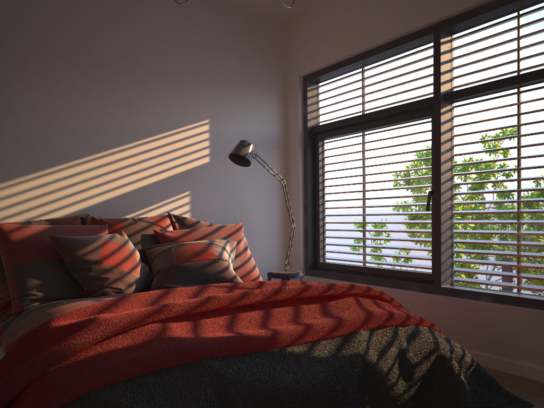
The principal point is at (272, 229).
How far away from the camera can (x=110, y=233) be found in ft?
11.1

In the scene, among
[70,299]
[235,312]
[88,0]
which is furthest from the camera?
[88,0]

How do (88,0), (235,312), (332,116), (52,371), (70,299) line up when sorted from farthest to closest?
1. (332,116)
2. (88,0)
3. (70,299)
4. (235,312)
5. (52,371)

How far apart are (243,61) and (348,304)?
9.47 feet

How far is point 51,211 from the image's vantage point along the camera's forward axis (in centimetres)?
346

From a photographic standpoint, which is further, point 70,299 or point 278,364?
point 70,299

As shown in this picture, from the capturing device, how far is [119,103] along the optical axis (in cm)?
374

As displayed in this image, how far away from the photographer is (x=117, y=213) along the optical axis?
147 inches

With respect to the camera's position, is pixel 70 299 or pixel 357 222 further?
pixel 357 222

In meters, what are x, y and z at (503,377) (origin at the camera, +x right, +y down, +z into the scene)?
(1.40, 0.89, 2.83)

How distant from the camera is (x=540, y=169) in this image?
2918 mm

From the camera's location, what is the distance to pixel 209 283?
2.98 metres

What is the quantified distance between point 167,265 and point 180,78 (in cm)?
185

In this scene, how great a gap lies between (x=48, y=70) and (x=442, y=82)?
2.86m

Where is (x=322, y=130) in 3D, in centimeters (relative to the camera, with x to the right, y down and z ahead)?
(48, -94, 445)

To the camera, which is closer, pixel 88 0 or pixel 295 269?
pixel 88 0

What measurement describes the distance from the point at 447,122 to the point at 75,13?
2883 millimetres

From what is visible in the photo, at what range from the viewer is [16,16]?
131 inches

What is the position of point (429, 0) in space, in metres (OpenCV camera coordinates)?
(1.12, -1.63, 3.33)

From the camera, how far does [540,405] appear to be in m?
2.42

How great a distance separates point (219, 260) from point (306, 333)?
1198 millimetres

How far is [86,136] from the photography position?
3601 mm

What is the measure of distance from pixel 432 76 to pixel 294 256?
207cm
